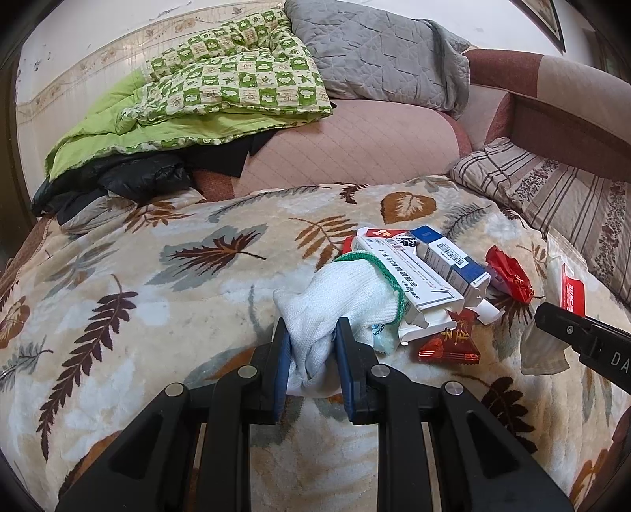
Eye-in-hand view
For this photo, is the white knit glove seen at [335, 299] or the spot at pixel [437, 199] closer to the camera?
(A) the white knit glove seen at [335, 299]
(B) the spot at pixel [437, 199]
A

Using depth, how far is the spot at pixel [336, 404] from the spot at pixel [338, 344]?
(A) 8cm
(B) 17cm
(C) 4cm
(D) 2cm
A

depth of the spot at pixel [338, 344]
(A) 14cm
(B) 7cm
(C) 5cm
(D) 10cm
D

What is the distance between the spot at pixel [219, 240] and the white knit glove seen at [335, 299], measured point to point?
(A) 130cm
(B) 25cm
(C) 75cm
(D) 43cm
B

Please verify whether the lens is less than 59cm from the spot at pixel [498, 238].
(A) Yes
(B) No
A

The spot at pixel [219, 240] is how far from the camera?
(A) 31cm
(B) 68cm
A

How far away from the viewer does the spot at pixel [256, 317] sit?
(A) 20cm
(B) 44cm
A

